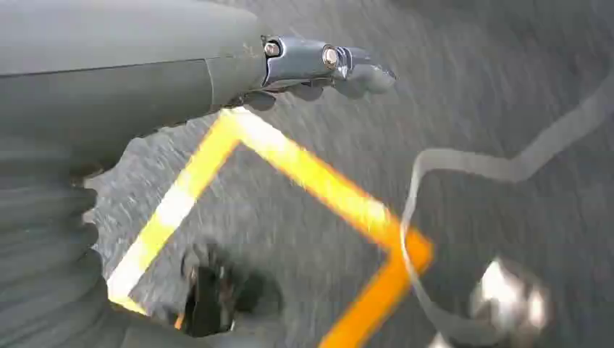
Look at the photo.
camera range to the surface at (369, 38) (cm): 49.9
